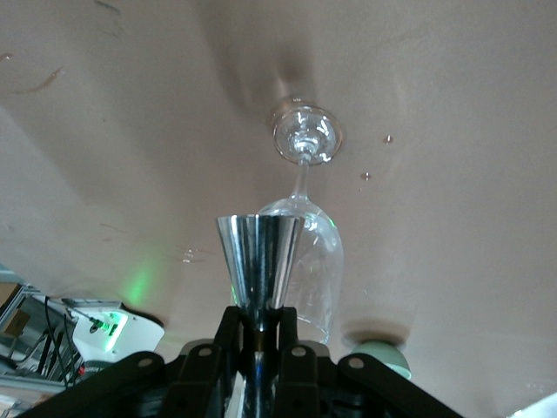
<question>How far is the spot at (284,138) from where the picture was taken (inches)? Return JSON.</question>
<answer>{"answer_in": 13.1}</answer>
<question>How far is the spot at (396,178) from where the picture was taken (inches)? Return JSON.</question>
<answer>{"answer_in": 14.1}</answer>
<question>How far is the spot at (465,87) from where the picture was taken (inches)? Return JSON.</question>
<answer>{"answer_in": 10.7}</answer>
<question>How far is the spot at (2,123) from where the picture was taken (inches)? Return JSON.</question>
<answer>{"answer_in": 14.7}</answer>
